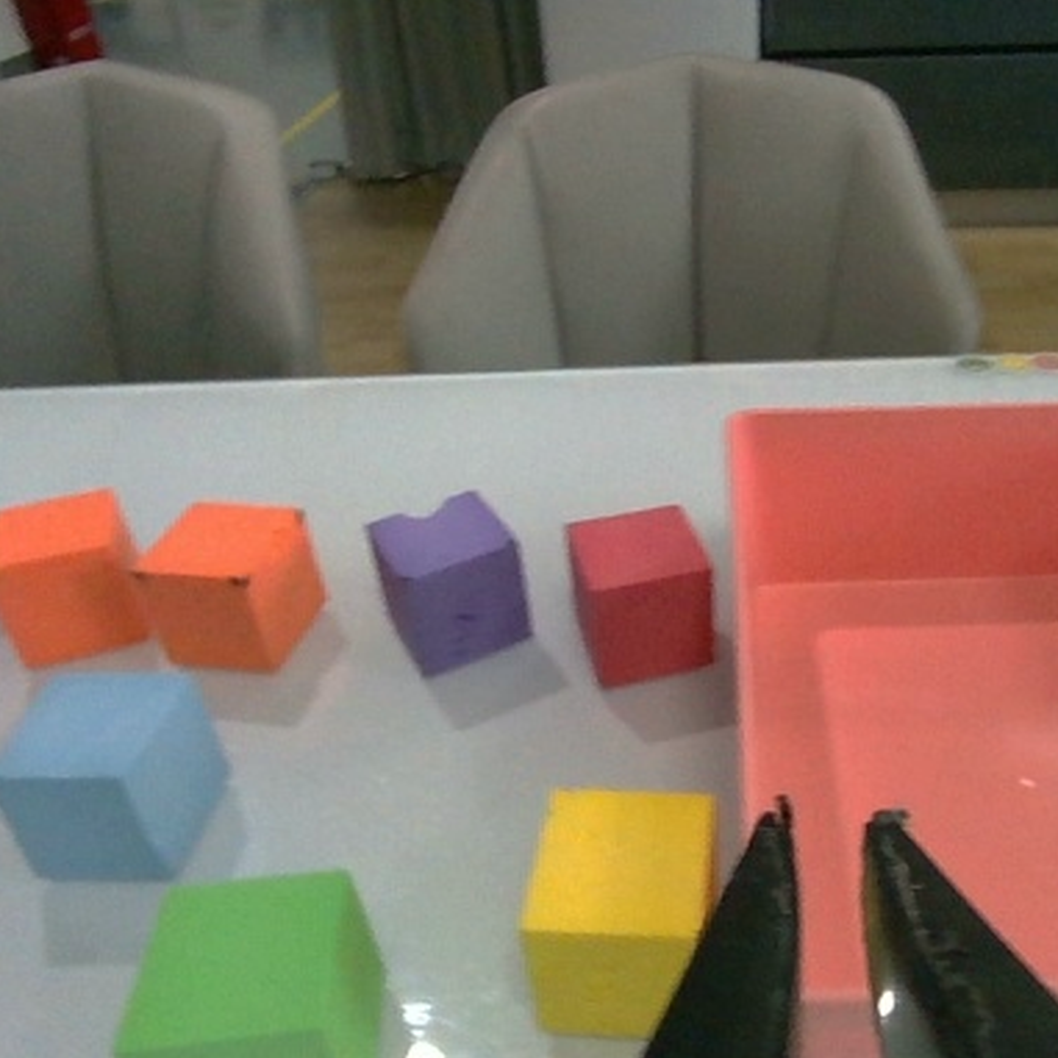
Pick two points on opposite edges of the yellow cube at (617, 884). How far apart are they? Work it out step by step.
Physical size ≈ 8.5 cm
Edges: (609, 1035), (622, 791)
Size in the image = √((622 - 609)² + (1035 - 791)²) = 244 px
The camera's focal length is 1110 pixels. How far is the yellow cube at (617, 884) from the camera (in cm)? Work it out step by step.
Distance = focal length · physical size / size in the image = 1110 · 8.5 / 244 = 38.7 cm
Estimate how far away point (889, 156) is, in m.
0.957
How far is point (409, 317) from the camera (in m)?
0.903
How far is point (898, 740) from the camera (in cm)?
51.0
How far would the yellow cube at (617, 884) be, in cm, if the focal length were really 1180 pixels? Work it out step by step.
Distance = focal length · physical size / size in the image = 1180 · 8.5 / 244 = 41.1 cm
